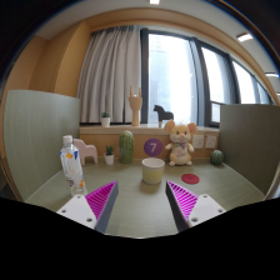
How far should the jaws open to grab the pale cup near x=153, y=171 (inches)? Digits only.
3.1
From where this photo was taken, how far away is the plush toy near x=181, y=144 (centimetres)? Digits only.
57.9
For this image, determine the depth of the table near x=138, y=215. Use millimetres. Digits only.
258
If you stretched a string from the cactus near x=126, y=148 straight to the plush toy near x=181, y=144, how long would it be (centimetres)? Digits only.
30.4
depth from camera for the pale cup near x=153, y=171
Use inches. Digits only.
15.8
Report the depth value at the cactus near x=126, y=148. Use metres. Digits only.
0.587
